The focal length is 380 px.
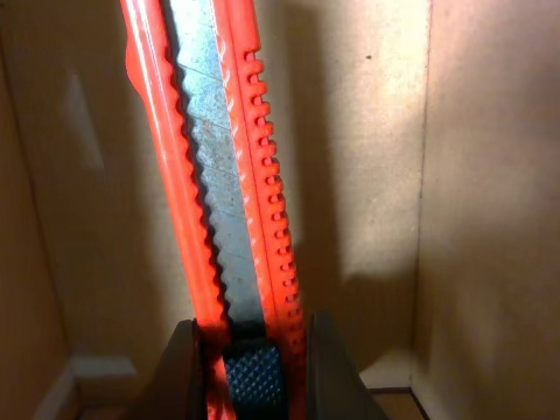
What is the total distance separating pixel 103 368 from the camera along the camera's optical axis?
139mm

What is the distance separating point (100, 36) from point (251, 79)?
0.214ft

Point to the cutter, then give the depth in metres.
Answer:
[211, 163], 0.075 metres

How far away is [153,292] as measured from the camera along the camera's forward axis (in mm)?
131

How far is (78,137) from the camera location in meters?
0.12

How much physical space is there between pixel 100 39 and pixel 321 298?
0.11m

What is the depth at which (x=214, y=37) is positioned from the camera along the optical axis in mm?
69

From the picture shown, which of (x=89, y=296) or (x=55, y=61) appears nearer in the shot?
(x=55, y=61)

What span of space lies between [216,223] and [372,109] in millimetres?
68

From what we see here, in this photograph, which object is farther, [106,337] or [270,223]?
[106,337]

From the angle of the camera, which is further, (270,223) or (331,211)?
(331,211)

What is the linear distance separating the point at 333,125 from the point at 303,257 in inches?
1.77

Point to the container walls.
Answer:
(510, 200)

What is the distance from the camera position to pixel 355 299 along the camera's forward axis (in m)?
0.14

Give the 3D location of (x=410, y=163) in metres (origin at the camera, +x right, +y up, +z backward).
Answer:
(0.042, 0.015, -0.126)

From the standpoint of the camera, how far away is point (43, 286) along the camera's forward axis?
125 millimetres

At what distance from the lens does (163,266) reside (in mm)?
129

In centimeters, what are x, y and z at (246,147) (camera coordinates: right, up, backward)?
(-0.7, 1.2, -7.4)

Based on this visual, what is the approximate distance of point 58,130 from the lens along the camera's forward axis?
0.11 m
